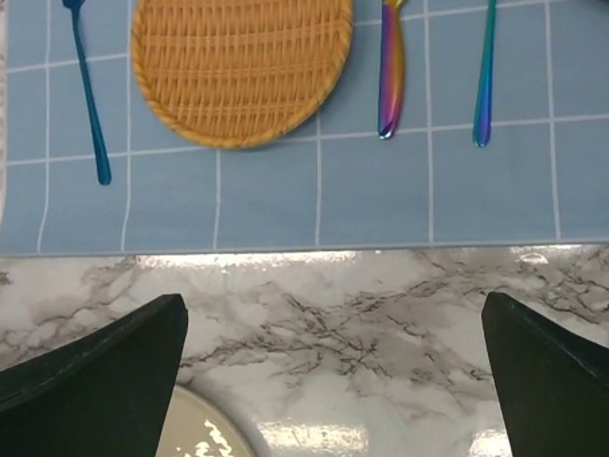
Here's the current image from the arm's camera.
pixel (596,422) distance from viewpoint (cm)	7.6
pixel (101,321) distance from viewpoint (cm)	45.2
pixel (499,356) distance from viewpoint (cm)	12.9
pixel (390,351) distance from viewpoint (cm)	37.1
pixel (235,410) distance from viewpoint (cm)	40.9
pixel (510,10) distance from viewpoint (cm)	35.3
